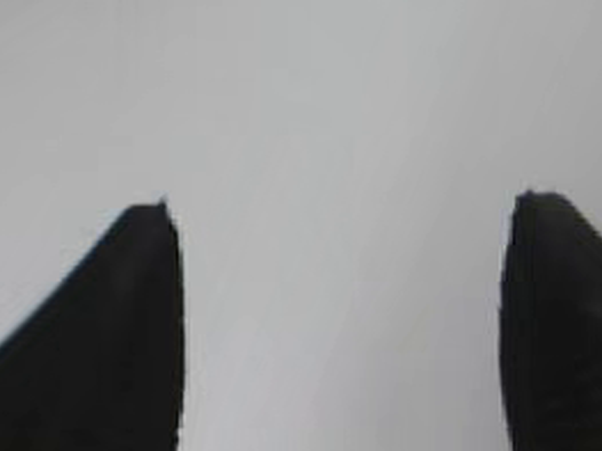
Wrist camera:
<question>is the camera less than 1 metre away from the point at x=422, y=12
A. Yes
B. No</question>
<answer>A. Yes</answer>
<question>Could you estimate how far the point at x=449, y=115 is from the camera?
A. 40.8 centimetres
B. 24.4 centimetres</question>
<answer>A. 40.8 centimetres</answer>
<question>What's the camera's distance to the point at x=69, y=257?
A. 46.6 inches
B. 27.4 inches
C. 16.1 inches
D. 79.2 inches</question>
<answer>C. 16.1 inches</answer>
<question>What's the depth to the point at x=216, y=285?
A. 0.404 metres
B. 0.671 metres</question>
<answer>A. 0.404 metres</answer>
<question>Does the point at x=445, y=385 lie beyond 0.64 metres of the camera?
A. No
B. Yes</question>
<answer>A. No</answer>
